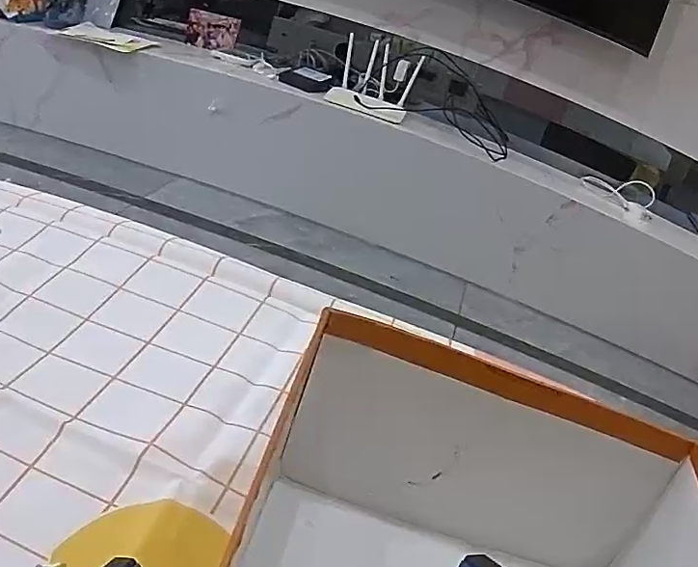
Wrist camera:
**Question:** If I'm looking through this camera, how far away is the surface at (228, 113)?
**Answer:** about 170.9 cm

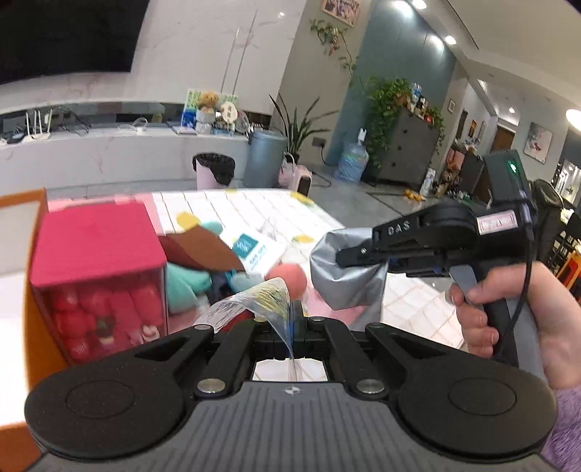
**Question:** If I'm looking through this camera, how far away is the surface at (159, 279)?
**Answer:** about 19.9 cm

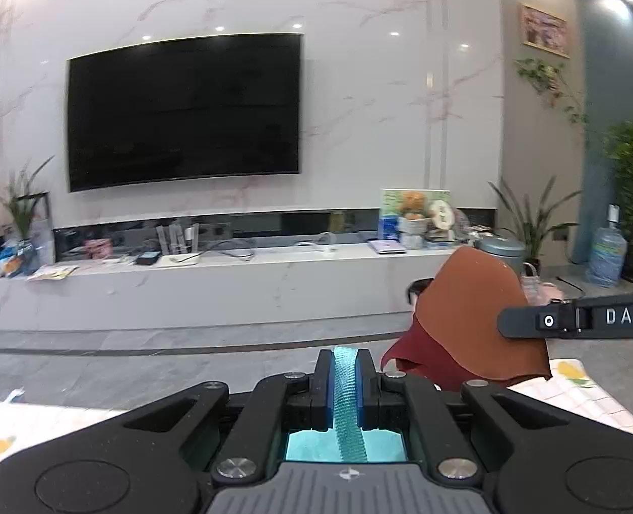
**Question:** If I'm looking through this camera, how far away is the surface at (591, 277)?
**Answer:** about 213.5 cm

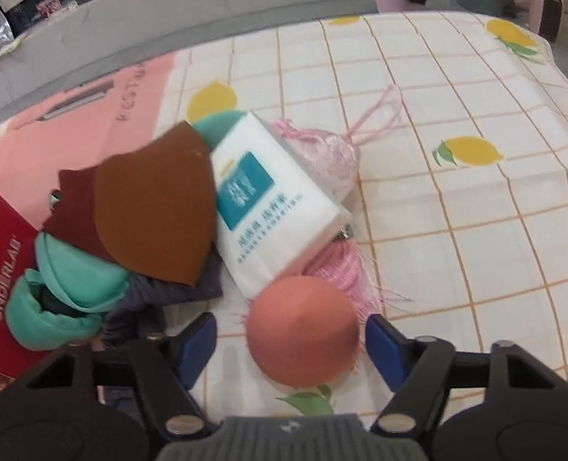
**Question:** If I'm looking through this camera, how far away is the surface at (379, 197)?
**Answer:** about 21.9 cm

